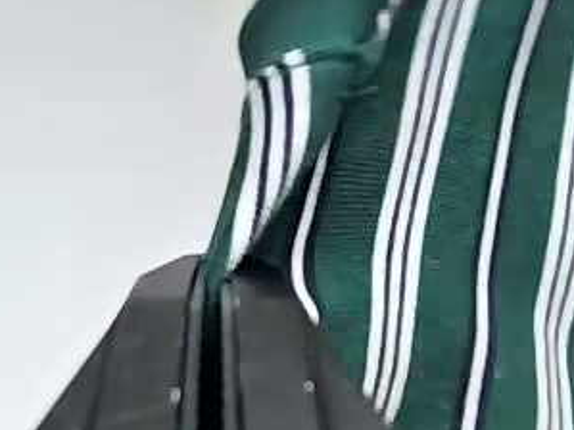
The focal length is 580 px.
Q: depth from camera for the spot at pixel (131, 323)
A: 7.0 cm
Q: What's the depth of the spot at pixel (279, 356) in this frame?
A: 6.8 cm
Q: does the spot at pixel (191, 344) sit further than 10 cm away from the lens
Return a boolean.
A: false
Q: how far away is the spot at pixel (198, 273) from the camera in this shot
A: 8.0 cm
